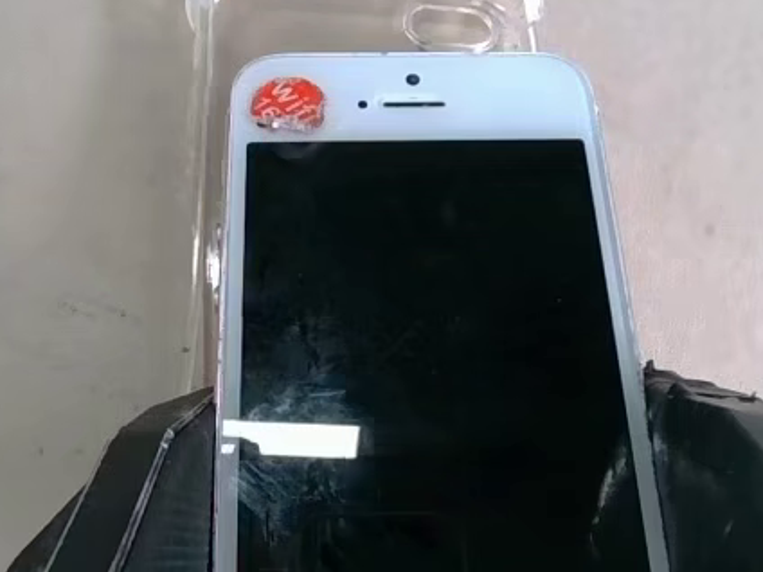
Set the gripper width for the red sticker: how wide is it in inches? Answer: 0.4
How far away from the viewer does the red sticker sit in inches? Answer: 4.1
